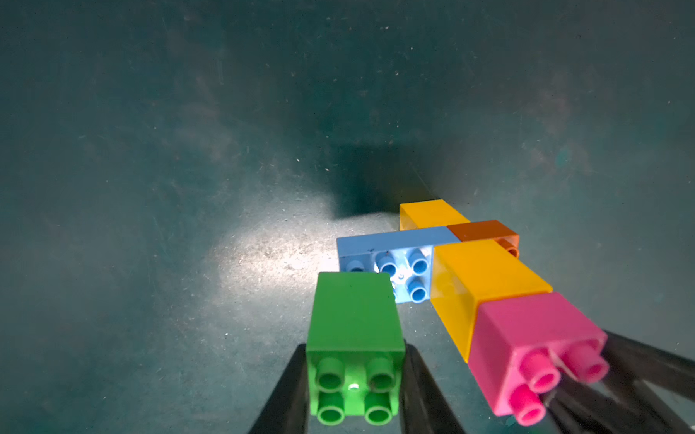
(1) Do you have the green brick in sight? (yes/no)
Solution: yes
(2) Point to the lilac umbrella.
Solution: not visible
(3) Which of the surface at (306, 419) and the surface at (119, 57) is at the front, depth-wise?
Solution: the surface at (306, 419)
